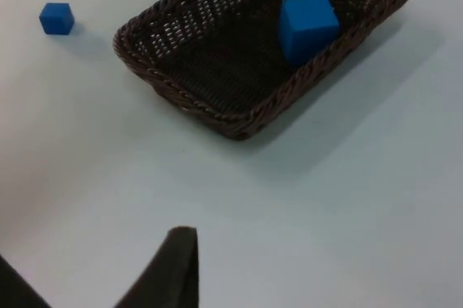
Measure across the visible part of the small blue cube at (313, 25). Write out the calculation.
Actual size ~ 6.7 cm
Endpoints: (279, 36), (336, 18)
Apparent size = sqrt((336 - 279)**2 + (36 - 18)**2) = 60 px
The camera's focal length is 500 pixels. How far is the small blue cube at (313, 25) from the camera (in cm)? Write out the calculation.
Distance = focal length * actual size / apparent size = 500 * 6.7 / 60 = 55.8 cm
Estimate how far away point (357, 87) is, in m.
0.536
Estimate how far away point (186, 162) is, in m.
0.483
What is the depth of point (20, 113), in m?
0.540
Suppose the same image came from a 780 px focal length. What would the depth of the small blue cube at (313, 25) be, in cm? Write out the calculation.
Distance = focal length * actual size / apparent size = 780 * 6.7 / 60 = 87.1 cm
